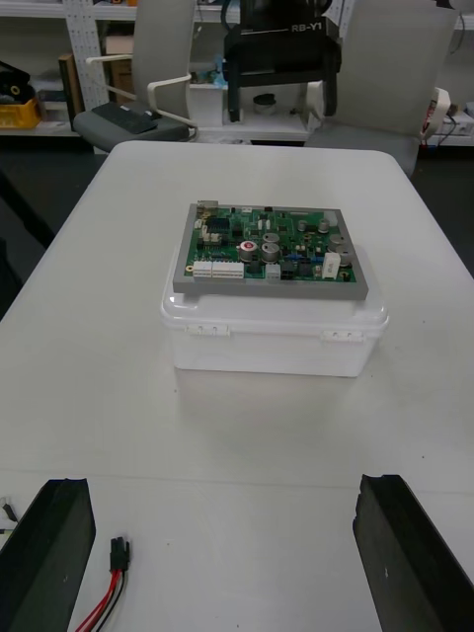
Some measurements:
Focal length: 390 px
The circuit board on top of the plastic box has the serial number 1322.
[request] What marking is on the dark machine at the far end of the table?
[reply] It is marked with the text RB-Y1.
[request] Okay, the plug @ x=118, y=553 versus pixel x=172, y=244: which one's closer to the camera?
[reply] plug @ x=118, y=553
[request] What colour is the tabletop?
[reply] The tabletop is white.
[request] Checking: how far is pixel x=71, y=311 from my camera right now in m? Roughly is fine.
[reply] 0.55
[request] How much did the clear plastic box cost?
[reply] Can't tell from the photo.
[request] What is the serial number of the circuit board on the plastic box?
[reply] The circuit board's serial number is 1322.
[request] Need depth of pixel x=134, y=398 from the camera. Report lengths in m. Roughly is fine.
[reply] 0.45
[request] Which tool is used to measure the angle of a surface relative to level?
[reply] An inclinometer.
